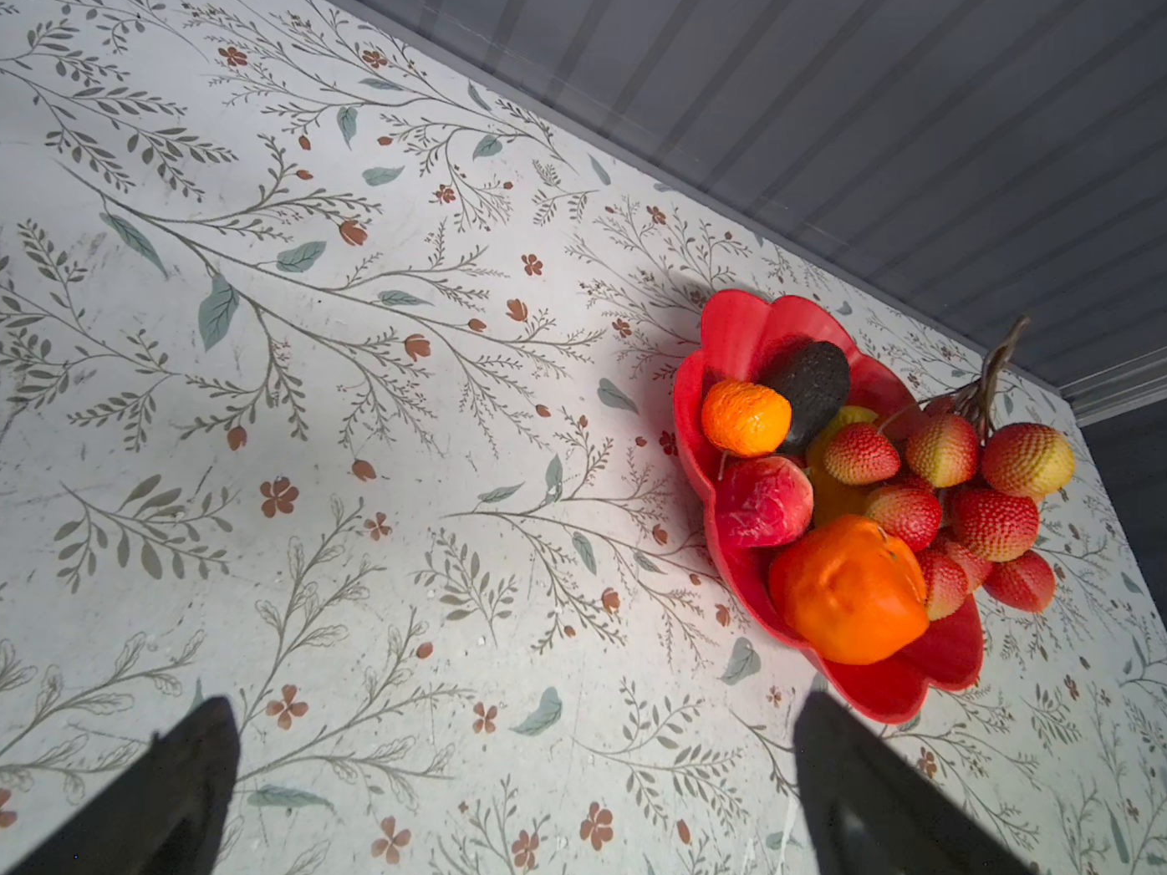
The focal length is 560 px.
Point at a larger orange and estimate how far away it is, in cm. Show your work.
Position in the image: (745, 409)
Edges: (702, 409), (788, 430)
Size in pixels = √((788 - 702)² + (430 - 409)²) = 89 px
Real size ≈ 5.2 cm
Distance = focal length × real size / size in pixels = 560 × 5.2 / 89 = 32.7 cm
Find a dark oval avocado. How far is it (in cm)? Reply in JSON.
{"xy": [812, 378], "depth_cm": 37.9}
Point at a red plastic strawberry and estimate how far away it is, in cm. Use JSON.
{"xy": [1018, 583], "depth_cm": 32.2}
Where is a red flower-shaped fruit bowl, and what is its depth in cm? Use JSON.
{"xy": [756, 333], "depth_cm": 39.6}
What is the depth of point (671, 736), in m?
0.28
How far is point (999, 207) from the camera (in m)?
0.52
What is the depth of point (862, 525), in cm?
30.8
